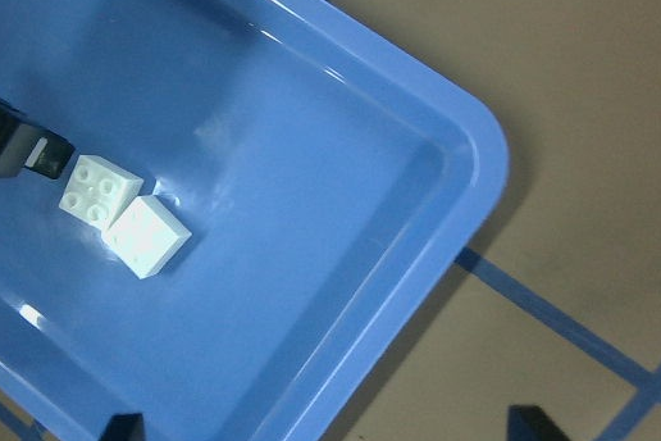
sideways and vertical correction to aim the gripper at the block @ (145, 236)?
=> 0.082 m to the left, then 0.029 m up
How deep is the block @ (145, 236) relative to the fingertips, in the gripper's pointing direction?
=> 0.155 m
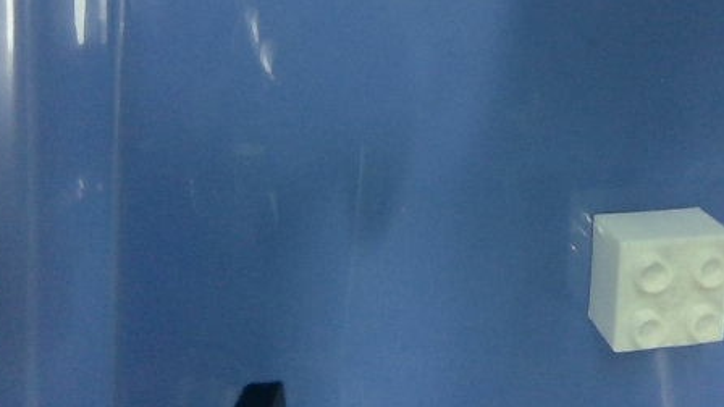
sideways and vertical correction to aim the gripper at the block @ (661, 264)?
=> 0.042 m to the right, then 0.020 m up
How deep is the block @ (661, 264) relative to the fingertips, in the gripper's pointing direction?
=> 0.031 m
